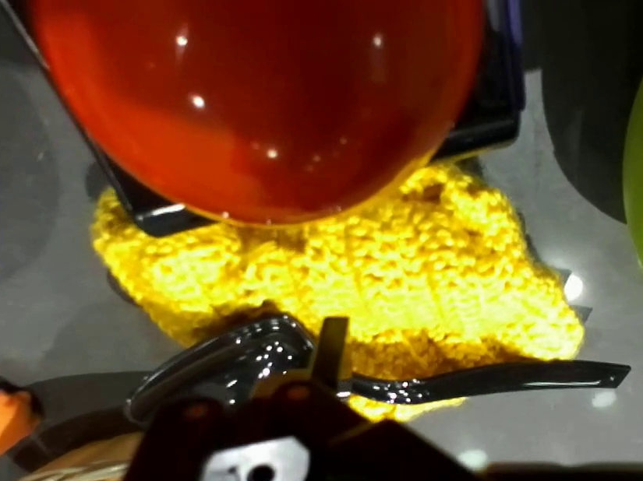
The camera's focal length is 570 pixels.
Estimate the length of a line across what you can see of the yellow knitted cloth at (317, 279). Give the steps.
Physical size: about 15.8 cm
Opposite edges: (128, 294), (538, 263)
Apparent size = sqrt((538 - 128)^2 + (294 - 263)^2) = 411 px
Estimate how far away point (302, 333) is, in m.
0.23
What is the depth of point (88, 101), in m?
0.11
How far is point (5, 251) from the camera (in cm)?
23.5
